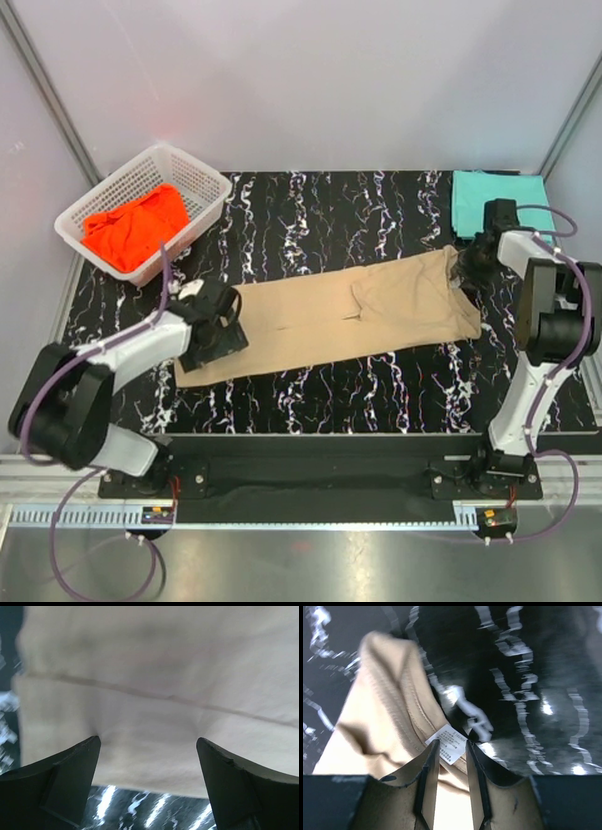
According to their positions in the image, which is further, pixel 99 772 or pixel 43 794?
pixel 99 772

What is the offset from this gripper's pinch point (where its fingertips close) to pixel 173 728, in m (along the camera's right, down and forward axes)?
(0.022, -0.012, 0.005)

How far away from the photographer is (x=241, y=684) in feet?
0.463

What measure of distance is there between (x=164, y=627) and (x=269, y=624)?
0.073 m

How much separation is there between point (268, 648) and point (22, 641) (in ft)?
0.557

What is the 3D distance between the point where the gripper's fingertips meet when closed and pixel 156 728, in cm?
1.5

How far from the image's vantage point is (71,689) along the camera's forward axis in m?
0.134

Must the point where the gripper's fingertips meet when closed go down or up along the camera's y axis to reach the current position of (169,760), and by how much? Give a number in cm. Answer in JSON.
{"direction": "down", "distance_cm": 1.8}

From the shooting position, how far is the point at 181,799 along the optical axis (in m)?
0.194

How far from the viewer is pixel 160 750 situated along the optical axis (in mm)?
164

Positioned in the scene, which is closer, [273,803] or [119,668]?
[273,803]

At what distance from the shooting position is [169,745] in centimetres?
16.2

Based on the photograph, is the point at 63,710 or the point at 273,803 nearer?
the point at 273,803

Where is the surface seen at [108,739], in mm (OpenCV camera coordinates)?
(-35, 17, 155)

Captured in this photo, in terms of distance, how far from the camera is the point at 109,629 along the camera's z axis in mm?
119

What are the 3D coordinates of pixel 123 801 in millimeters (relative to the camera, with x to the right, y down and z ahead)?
(-28, 86, 190)

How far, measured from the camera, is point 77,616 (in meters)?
0.114

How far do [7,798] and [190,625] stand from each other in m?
0.130

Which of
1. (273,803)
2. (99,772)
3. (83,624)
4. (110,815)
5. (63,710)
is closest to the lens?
(273,803)

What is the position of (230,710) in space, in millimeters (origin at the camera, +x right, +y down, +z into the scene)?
(67, -7, 151)

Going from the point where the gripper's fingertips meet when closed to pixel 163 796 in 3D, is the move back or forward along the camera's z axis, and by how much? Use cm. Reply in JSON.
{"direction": "forward", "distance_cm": 4.1}

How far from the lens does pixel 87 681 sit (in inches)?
5.22

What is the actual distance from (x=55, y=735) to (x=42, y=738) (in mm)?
11

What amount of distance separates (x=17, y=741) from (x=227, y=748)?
0.183 meters

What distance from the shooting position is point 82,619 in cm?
11.5

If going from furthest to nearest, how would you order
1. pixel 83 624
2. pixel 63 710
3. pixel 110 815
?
pixel 110 815 > pixel 63 710 > pixel 83 624

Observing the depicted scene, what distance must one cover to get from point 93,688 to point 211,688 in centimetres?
9.0
